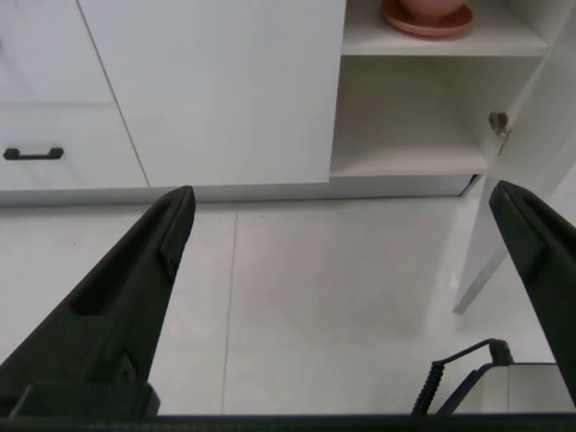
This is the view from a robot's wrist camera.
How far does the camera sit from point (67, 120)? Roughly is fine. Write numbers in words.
seven hundred thirty-eight millimetres
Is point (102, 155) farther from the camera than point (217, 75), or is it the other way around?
point (102, 155)
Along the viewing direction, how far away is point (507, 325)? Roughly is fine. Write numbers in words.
seven hundred fifty-seven millimetres
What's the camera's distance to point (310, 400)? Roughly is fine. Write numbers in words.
six hundred seventy-eight millimetres
